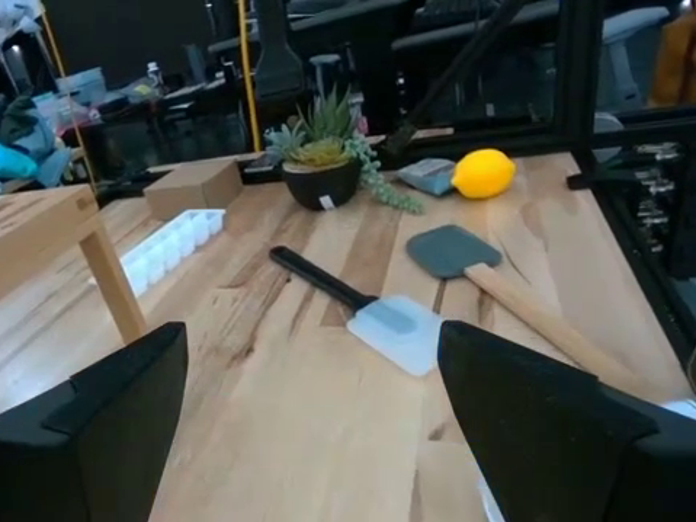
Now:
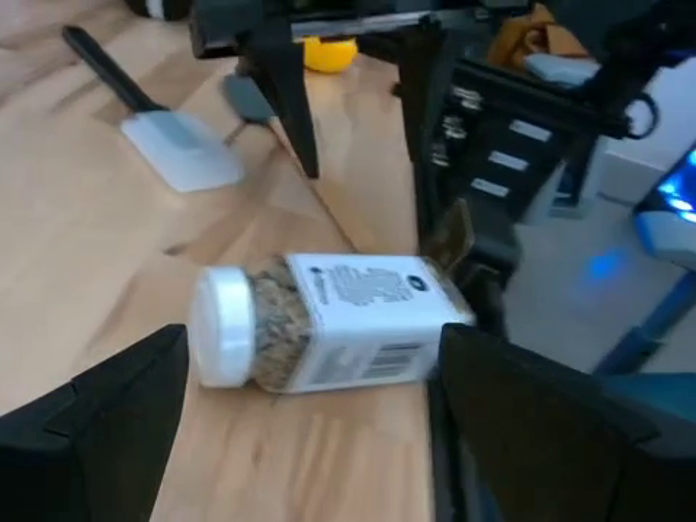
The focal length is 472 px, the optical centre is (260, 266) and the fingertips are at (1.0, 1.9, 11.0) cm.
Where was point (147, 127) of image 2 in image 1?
[367, 320]
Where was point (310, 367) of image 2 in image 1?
out of view
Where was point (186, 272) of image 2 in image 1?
[455, 453]
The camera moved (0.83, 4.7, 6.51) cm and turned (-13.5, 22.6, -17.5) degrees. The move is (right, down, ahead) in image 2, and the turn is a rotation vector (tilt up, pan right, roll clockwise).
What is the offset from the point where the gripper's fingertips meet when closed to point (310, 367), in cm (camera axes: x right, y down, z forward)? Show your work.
Match in image 1: out of view, so can't triangulate
Estimated depth ≈ 17.1 cm
Right of the camera = (x − centre x) × depth ÷ focal length = (310 − 260) × 17.1 ÷ 472 = 1.8 cm
Down from the camera = (y − centre y) × depth ÷ focal length = (367 − 266) × 17.1 ÷ 472 = 3.7 cm
From the fingertips = (right, down, depth) − fingertips = (1.8, 3.7, 17.1) − (1.0, 1.9, 11.0) = (0.8, 1.8, 6.1) cm
Would closing now pinch that exact spot? no
